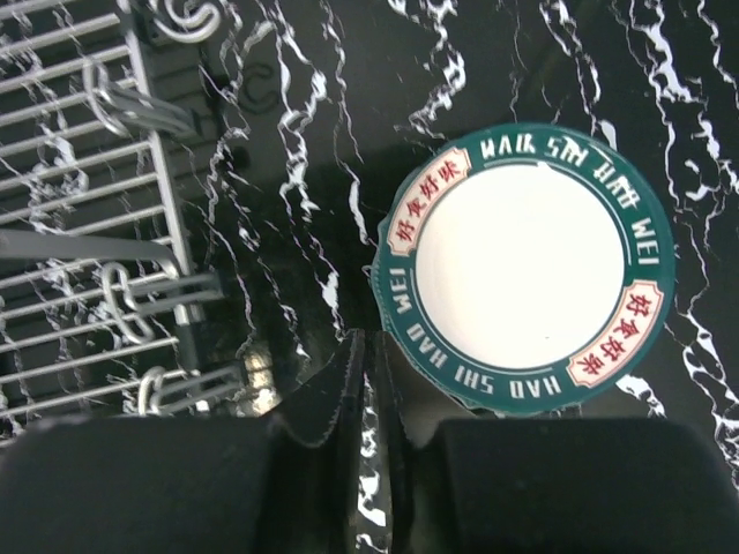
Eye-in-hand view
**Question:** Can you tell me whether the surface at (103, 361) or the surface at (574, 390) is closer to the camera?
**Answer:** the surface at (574, 390)

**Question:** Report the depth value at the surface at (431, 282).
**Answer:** roughly 330 mm

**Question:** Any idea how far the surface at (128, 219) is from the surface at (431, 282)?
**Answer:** roughly 252 mm

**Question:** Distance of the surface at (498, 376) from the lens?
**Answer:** roughly 326 mm

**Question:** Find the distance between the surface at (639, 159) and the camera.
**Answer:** roughly 337 mm

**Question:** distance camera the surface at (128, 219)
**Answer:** roughly 370 mm

